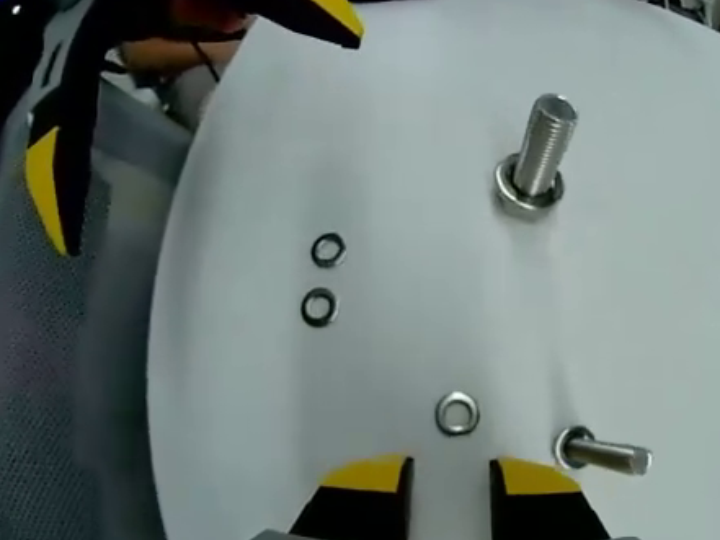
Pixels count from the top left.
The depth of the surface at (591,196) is 15.8 centimeters.
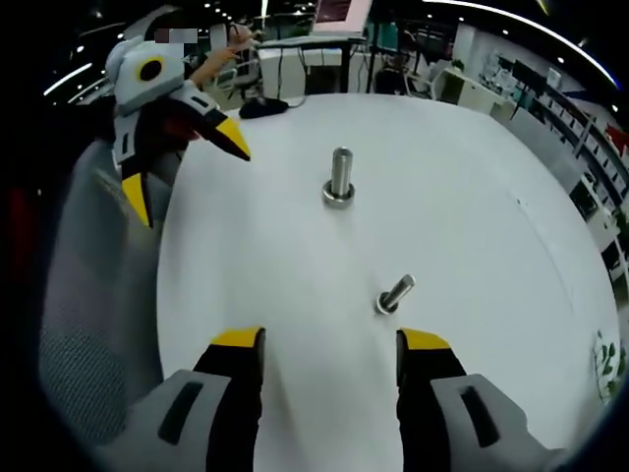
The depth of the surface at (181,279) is 18.2 centimeters.
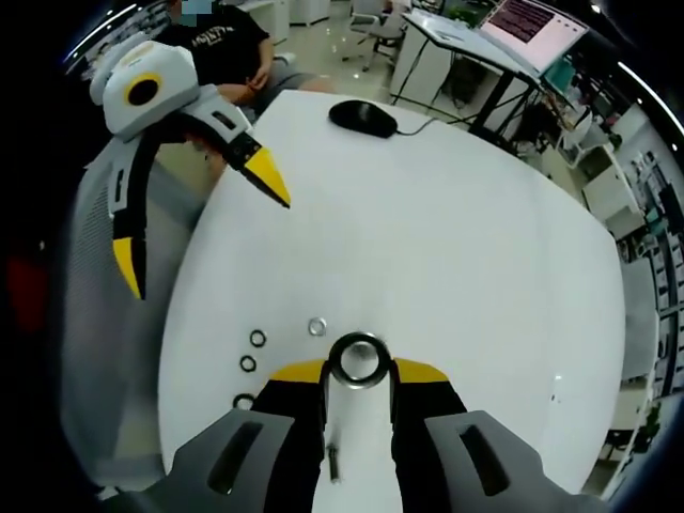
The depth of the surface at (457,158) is 32.2 centimeters.
